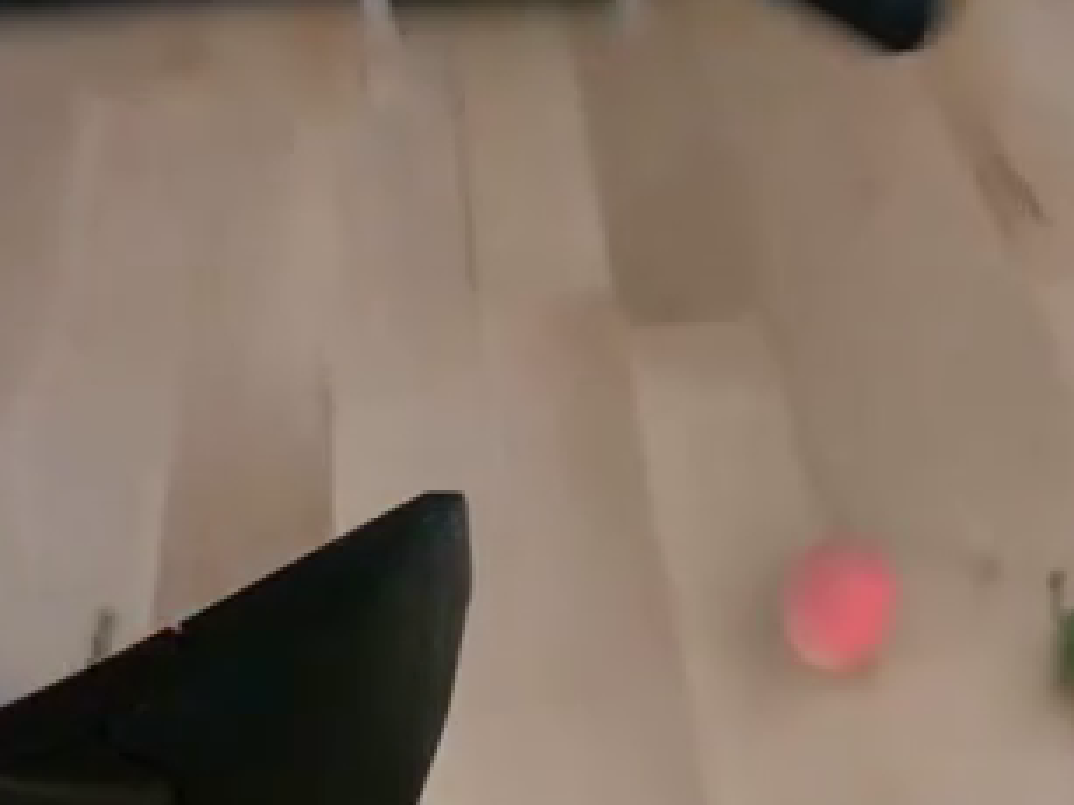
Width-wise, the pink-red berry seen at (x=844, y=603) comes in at 1.1 in.
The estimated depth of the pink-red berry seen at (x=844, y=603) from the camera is 11.7 in.
